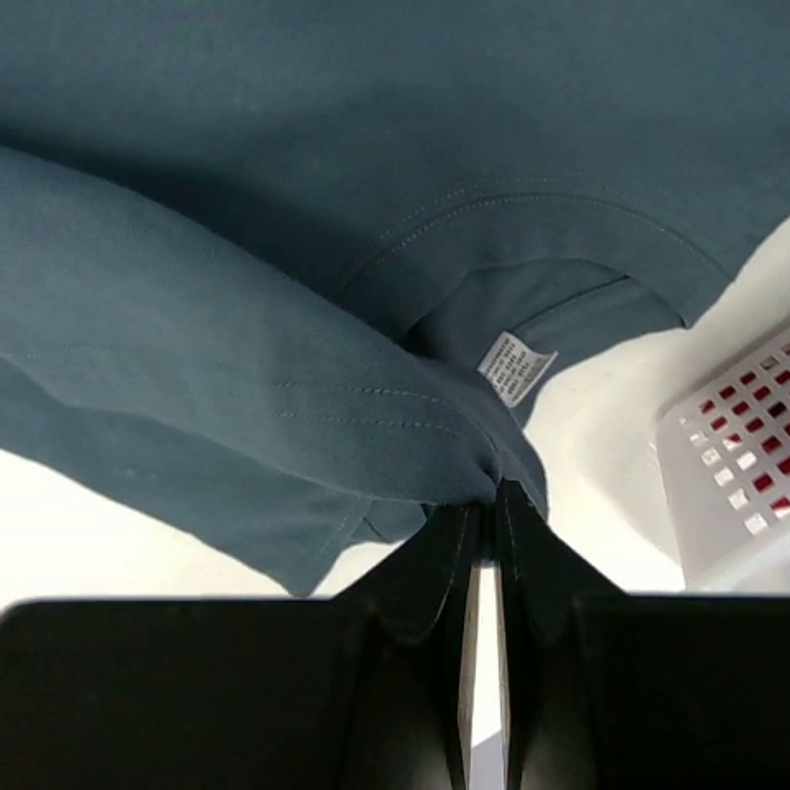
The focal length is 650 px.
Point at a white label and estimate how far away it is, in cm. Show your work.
Location: (512, 366)
Endpoints: (492, 348), (536, 383)
Span in pixels = sqrt((536 - 492)**2 + (383 - 348)**2) = 56 px
Actual span ~ 2.2 cm
Depth = focal length * actual span / span in pixels = 650 * 2.2 / 56 = 25.5 cm
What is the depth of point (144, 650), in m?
0.032
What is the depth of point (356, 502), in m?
0.266
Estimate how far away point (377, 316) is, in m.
0.228
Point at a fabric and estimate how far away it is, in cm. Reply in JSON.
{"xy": [390, 185], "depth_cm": 20.5}
